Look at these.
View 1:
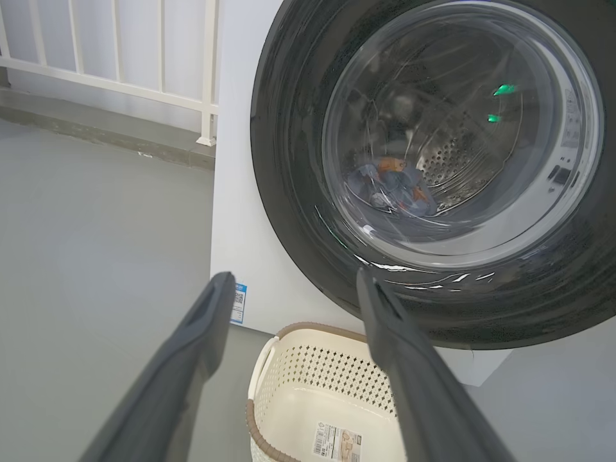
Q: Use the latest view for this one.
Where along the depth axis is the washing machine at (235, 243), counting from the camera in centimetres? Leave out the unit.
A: 51.0
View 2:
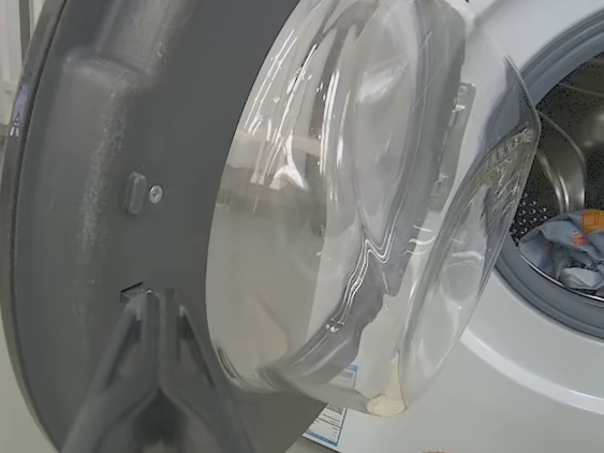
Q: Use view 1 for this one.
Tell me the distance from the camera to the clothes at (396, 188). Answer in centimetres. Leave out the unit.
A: 53.2
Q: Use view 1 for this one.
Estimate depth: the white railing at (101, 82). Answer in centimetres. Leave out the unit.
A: 105.0
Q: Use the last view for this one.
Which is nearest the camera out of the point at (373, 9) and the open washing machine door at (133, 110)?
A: open washing machine door at (133, 110)
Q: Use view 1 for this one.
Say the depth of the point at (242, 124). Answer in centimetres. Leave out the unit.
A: 41.1
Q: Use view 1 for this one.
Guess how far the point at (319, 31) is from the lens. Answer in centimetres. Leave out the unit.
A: 33.1
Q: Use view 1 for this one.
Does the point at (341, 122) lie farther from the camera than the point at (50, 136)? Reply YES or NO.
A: NO
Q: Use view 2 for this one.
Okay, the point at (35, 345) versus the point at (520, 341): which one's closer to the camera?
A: point at (35, 345)
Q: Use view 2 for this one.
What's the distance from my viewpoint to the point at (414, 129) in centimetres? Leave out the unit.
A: 25.1
